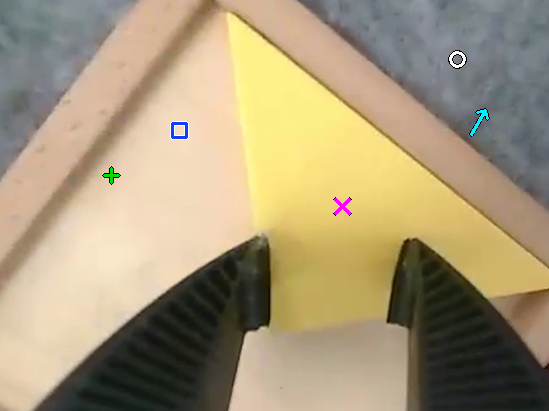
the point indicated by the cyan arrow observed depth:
13 centimetres
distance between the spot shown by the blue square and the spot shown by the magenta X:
4 centimetres
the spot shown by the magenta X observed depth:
13 centimetres
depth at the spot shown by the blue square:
13 centimetres
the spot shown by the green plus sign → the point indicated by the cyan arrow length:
9 centimetres
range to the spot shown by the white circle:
13 centimetres
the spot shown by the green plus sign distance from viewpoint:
13 centimetres
